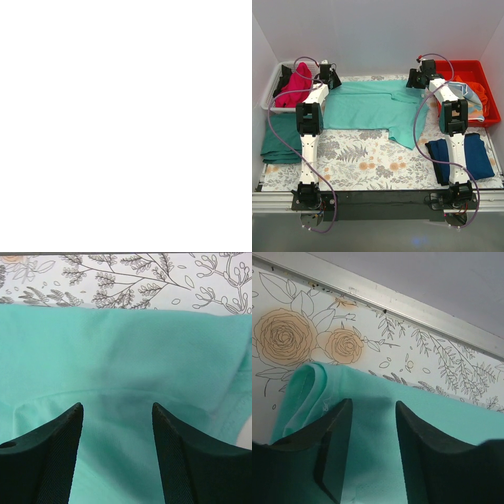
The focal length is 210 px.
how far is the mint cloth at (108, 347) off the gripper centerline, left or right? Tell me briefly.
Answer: Approximately 0.3 inches left.
